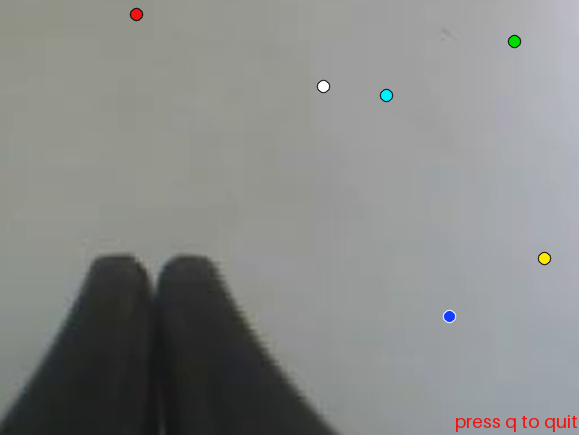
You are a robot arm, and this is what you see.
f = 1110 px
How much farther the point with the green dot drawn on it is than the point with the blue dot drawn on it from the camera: 101 millimetres.
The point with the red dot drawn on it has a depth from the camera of 436 millimetres.
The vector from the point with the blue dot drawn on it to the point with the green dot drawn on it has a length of 145 millimetres.
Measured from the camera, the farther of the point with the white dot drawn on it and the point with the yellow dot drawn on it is the point with the white dot drawn on it.
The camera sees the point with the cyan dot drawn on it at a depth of 408 millimetres.
